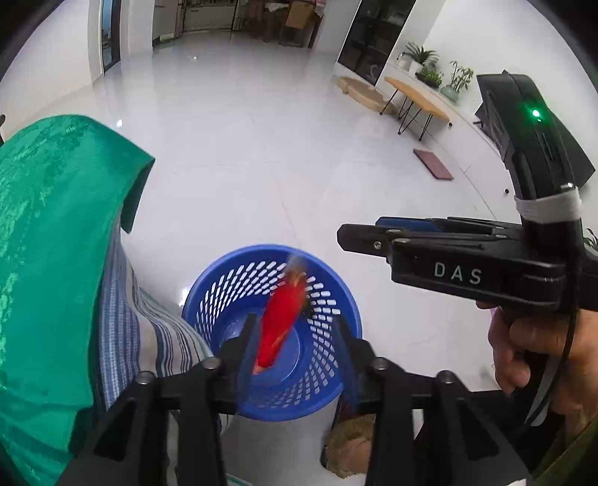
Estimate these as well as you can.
Question: Determine the distance from the blue plastic basket near (x=333, y=389) to the spot at pixel (x=309, y=201). Roughly is fine. Say it as you would aloud.
Answer: fifty-eight centimetres

Question: What depth does the camera see the point near (x=351, y=445) at? Roughly is fine. Say it as you would aloud.
Answer: thirty-one centimetres

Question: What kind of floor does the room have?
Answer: A shiny, pale, smooth floor.

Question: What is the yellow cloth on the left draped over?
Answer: The cloth on the left is green, and it lies over striped fabric.

Question: The low wooden table near (x=415, y=99) is further than the spot at pixel (x=341, y=448) by how much? Roughly is fine. Say it as you would aloud.
Answer: seventy-two centimetres

Question: Kindly provide the distance between the low wooden table near (x=415, y=99) and the point near (x=351, y=445). Roughly is fine. Say it as you would aloud.
Answer: one hundred sixty-six centimetres

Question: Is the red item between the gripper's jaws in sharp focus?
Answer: No, the red item looks blurred, as if it is moving.

